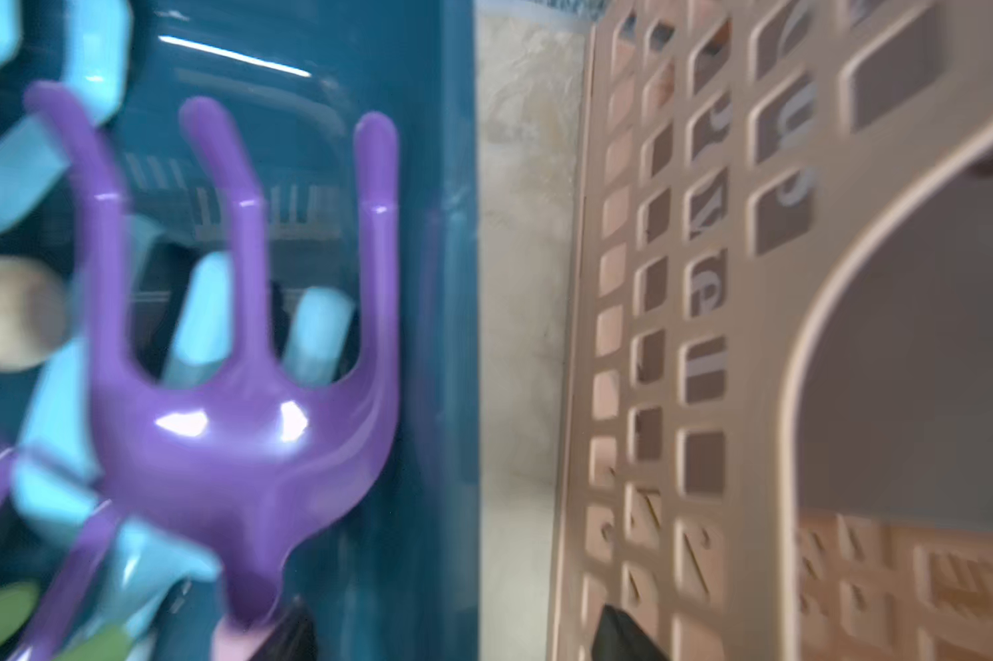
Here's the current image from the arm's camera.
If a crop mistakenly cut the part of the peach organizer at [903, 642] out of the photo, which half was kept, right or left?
left
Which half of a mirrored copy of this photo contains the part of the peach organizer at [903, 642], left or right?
left
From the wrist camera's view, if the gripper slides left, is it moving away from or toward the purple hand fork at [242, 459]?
toward
